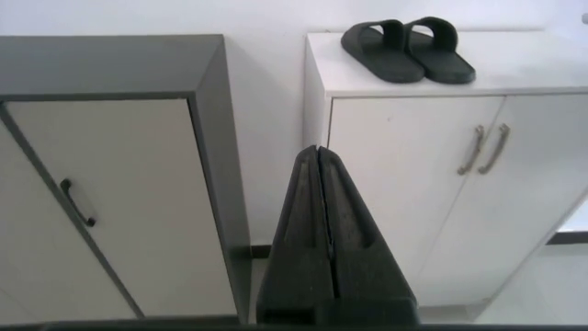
How much distance separates the camera from the point at (77, 45), in cm? The point at (77, 45) sits about 57.2 cm away.
How much distance separates the camera from the dark-topped cabinet at (110, 65), in cm? The dark-topped cabinet at (110, 65) sits about 48.4 cm away.
How much distance separates the camera from the white cabinet at (543, 69), in cm? The white cabinet at (543, 69) sits about 49.0 cm away.
How much distance separates the camera from the handles at (477, 151), in cm? The handles at (477, 151) sits about 52.0 cm away.
